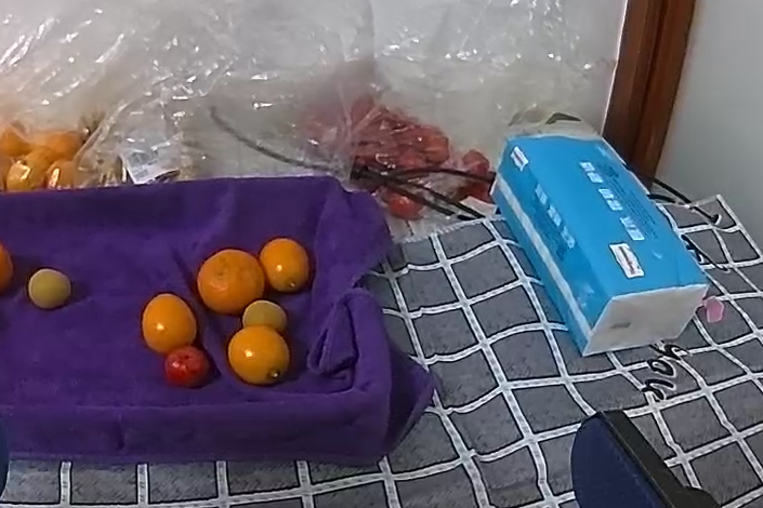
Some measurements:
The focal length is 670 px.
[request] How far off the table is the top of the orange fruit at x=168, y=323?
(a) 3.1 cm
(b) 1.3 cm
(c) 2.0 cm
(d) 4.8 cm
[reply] a
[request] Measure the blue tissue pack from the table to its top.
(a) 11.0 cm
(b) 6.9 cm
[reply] b
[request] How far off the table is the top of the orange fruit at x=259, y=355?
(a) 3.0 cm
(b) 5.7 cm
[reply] a
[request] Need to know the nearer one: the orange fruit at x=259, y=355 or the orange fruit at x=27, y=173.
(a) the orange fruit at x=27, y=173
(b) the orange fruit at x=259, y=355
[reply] b
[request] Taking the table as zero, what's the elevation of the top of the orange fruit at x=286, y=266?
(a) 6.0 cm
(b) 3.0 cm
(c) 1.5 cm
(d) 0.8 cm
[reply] b
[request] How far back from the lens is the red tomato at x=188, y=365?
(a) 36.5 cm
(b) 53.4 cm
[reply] a
